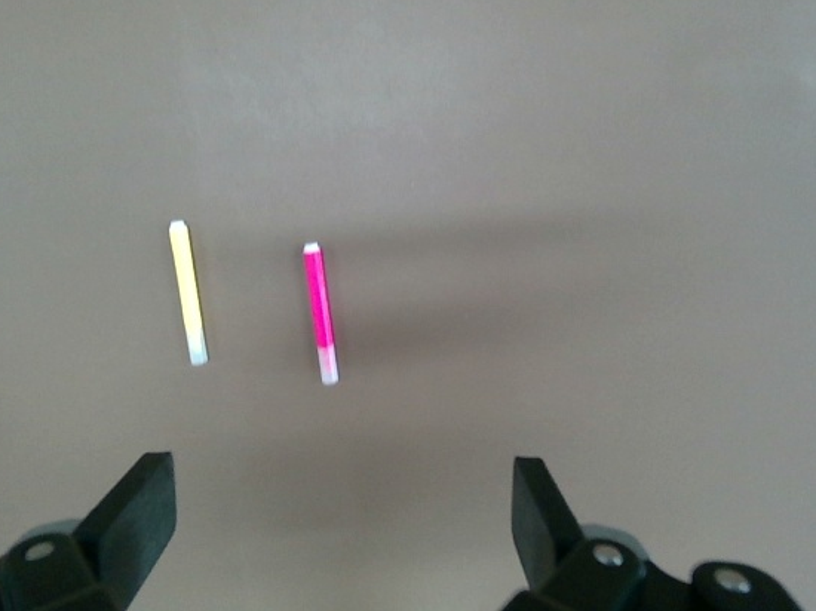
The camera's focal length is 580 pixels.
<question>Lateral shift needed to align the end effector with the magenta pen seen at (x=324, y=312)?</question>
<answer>To be in line with the magenta pen seen at (x=324, y=312), the fingertips should slide 4.3 cm left.</answer>
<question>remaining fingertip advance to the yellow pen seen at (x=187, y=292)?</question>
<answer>The gripper's remaining advance to be level with the yellow pen seen at (x=187, y=292) is 36.3 cm.</answer>
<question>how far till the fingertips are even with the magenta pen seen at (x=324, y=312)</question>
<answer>The approach-axis offset between the TCP and the magenta pen seen at (x=324, y=312) is 36.3 cm.</answer>
